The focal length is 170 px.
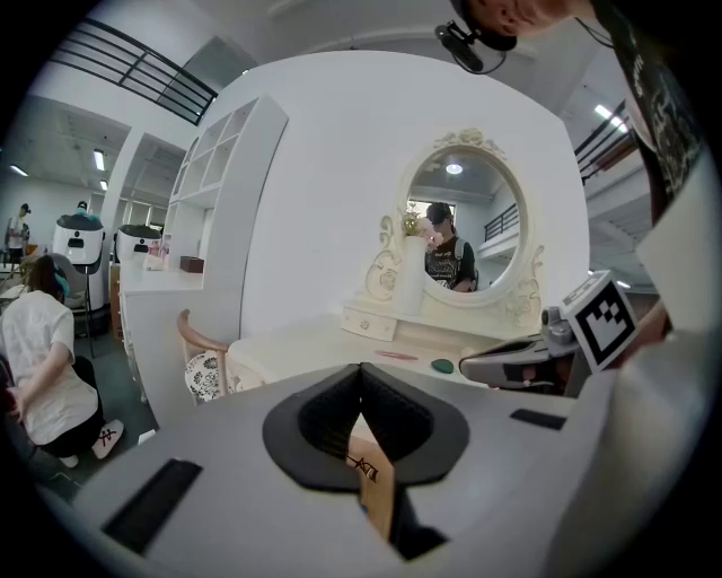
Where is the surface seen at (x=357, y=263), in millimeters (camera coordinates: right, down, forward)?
(-9, -83, 651)

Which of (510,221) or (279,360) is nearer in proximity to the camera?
(279,360)

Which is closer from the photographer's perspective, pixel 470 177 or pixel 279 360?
pixel 279 360

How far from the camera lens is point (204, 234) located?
0.992 meters

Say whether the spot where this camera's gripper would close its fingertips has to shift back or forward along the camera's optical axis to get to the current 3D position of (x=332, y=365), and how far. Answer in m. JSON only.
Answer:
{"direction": "forward", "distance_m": 0.208}

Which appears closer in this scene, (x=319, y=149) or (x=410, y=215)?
(x=410, y=215)

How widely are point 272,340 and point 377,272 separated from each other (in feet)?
1.315

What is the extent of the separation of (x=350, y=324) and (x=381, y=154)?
699mm

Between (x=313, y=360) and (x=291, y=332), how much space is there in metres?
0.140

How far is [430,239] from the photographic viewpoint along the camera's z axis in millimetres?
499

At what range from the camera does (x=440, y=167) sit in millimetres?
562

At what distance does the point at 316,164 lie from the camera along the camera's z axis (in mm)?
720

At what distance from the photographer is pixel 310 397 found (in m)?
0.066

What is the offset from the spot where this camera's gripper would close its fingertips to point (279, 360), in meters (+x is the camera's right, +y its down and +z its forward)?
(-0.160, 0.090, 0.180)

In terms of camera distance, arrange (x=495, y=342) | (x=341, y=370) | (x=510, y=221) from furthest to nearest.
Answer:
(x=510, y=221), (x=495, y=342), (x=341, y=370)

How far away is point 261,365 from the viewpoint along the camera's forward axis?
0.863 feet

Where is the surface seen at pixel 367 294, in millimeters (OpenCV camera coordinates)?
(28, 32, 616)

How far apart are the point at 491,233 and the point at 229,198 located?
115.5cm

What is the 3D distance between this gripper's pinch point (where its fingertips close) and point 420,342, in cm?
47.2

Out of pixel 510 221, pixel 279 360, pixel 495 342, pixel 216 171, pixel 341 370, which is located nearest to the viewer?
pixel 341 370

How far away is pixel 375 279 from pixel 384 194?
0.335 metres

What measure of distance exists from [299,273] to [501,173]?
951mm

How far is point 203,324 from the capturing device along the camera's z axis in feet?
2.140

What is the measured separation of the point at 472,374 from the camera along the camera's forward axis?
0.523 ft

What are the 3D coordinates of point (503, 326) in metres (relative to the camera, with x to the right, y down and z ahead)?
(0.502, 0.145, 0.481)

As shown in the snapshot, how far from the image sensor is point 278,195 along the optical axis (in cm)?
79.2

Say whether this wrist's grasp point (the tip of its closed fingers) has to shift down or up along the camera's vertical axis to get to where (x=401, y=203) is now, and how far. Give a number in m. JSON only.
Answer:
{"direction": "up", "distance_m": 0.348}
